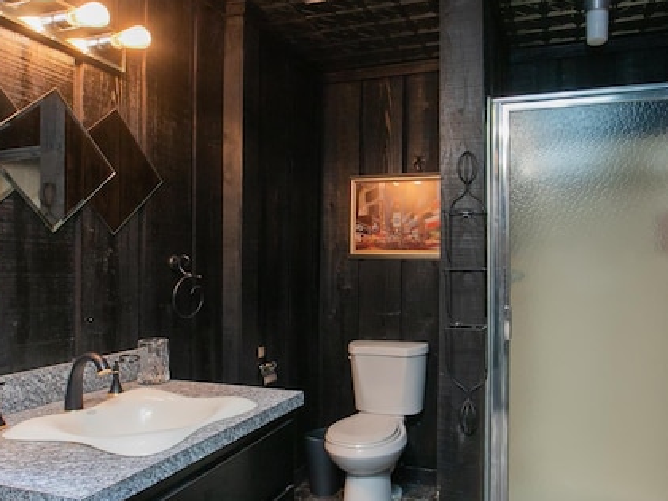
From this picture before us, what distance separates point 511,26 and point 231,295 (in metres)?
1.89

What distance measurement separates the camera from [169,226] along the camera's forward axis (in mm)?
2037

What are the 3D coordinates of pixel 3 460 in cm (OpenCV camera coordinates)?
(-64, 41, 105)

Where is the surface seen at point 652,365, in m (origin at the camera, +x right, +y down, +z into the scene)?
(1.21, 0.44, 1.78)

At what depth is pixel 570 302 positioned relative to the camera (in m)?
1.90

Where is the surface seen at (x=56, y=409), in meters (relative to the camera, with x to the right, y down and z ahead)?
(-0.75, 0.43, 1.44)

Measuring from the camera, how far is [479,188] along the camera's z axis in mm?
1920

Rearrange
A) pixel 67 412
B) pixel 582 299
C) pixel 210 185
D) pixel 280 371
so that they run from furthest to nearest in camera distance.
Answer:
pixel 280 371, pixel 210 185, pixel 582 299, pixel 67 412

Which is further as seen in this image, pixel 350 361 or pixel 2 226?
pixel 350 361

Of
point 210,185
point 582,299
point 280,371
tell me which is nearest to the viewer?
point 582,299

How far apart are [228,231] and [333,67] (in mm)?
1327

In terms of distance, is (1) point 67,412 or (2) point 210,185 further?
(2) point 210,185

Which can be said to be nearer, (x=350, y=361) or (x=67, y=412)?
(x=67, y=412)

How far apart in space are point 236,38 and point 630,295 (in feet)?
6.65

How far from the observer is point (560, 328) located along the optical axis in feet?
6.25

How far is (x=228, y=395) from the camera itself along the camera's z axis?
1569 millimetres

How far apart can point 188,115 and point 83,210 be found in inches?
25.9

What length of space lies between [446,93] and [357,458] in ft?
5.29

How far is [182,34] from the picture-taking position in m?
2.13

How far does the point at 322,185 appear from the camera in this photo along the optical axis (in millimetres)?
3128

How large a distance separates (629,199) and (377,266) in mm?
1467

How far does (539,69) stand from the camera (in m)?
2.68

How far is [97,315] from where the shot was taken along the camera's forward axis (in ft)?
5.66
